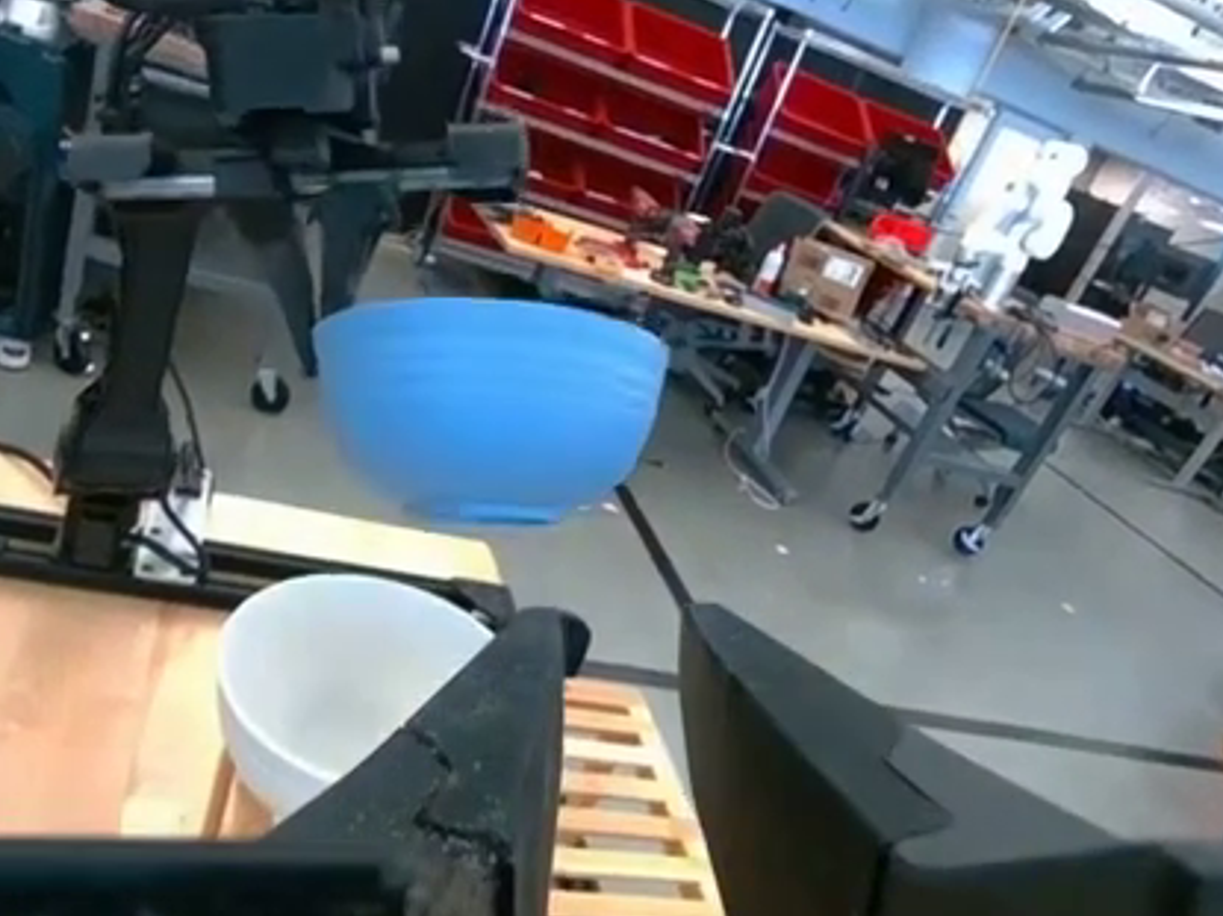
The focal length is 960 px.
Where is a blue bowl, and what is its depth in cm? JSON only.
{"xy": [490, 396], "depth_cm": 34.0}
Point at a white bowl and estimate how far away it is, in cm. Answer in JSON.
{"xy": [346, 646], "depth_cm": 48.7}
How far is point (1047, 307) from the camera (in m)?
3.44
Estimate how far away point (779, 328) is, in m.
3.26
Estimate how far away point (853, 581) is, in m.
3.31
